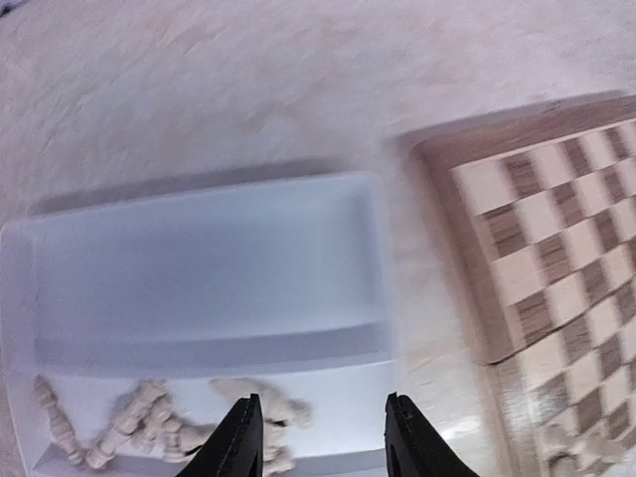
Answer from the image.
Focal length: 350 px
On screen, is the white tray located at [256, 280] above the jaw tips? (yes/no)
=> yes
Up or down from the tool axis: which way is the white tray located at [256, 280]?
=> down
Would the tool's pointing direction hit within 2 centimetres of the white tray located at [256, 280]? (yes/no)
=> no
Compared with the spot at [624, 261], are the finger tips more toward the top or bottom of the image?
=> bottom
